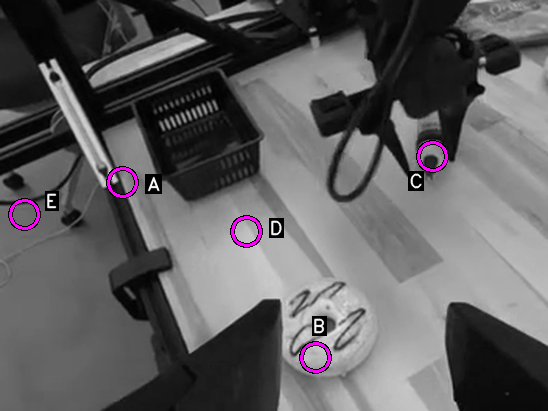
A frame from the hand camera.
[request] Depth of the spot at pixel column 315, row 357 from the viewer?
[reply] 37.4 centimeters
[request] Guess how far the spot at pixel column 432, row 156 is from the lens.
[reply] 48.8 centimeters
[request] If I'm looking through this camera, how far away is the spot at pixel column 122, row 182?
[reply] 60.5 centimeters
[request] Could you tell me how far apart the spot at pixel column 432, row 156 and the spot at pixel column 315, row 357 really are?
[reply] 23.5 centimeters
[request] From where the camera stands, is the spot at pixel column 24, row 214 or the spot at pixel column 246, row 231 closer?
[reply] the spot at pixel column 246, row 231
